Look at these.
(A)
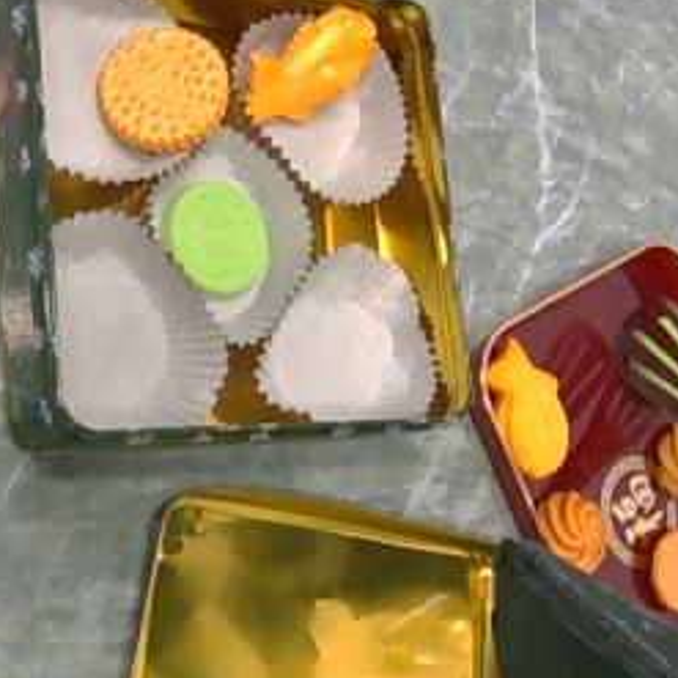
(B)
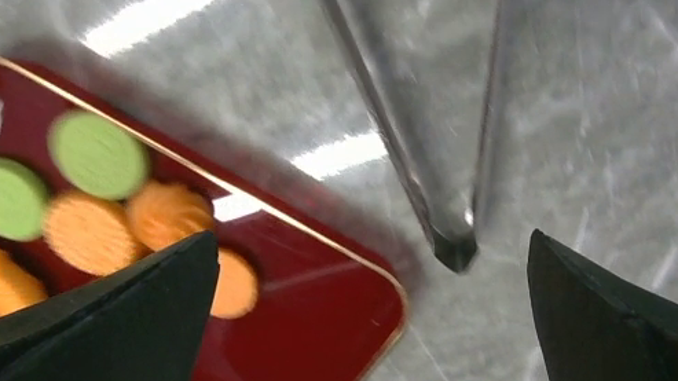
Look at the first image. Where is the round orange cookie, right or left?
left
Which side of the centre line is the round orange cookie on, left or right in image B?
left
